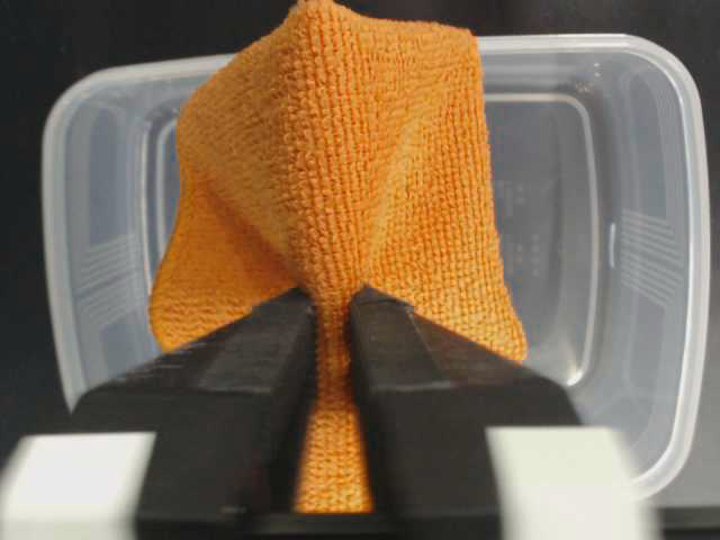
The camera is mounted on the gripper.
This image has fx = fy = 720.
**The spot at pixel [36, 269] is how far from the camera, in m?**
0.294 metres

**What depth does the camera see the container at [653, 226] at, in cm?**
26.3 centimetres

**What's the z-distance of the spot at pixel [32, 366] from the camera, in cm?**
30.1 centimetres

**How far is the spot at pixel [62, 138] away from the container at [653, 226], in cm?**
20.9 centimetres

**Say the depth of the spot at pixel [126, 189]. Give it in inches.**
10.8 inches

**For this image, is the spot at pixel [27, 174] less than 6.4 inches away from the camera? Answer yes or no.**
no

